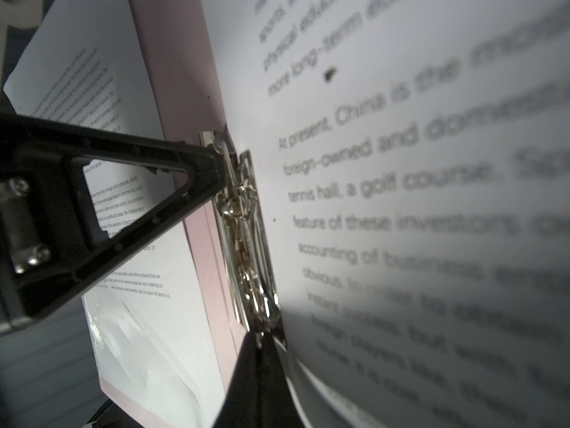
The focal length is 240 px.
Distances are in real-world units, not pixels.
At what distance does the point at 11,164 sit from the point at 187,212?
54 millimetres

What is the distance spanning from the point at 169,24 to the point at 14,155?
0.242ft

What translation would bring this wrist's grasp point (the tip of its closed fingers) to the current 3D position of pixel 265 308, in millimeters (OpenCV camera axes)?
(2, -13, 2)

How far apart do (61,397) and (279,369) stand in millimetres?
814

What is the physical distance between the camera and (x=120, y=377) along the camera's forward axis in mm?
228

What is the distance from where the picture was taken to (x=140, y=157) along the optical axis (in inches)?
3.34

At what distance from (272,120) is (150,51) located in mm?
85

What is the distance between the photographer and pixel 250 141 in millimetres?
79

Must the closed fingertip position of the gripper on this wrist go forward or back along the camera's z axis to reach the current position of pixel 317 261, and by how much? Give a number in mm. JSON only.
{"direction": "back", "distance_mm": 29}

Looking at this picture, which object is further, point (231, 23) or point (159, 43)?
point (159, 43)

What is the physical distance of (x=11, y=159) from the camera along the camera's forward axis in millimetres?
66

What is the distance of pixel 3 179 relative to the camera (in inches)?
2.59

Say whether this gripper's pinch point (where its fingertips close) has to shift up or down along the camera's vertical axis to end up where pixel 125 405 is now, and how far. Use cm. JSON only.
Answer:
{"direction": "down", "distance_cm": 13.9}

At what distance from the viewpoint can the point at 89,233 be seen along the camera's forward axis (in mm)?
92

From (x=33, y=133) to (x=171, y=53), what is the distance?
60mm

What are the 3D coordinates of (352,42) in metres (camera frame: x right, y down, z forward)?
(0.012, -0.029, 0.045)

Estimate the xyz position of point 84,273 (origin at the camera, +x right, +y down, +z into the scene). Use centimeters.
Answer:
(-6.9, 1.9, 7.7)

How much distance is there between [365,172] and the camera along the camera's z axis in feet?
0.159

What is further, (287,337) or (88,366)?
(88,366)

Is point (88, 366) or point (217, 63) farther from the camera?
point (88, 366)

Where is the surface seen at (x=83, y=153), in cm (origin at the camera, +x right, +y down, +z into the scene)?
(-7.0, -1.9, 7.6)

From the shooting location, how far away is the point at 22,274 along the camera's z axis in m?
0.067

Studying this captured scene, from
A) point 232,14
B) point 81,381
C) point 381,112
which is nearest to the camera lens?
point 381,112

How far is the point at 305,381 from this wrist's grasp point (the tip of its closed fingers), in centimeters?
2.0

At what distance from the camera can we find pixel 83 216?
90 millimetres

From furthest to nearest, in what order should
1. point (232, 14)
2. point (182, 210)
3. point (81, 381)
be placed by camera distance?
point (81, 381) > point (182, 210) > point (232, 14)

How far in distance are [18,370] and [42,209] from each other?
0.739 meters
